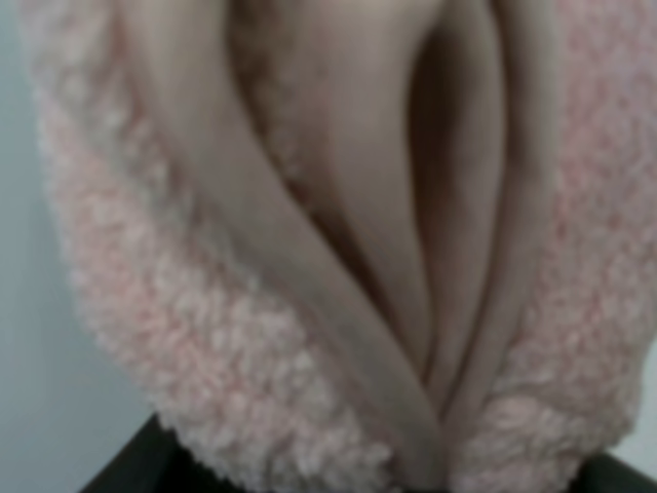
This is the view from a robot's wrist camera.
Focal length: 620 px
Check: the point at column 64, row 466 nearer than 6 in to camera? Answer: Nope.
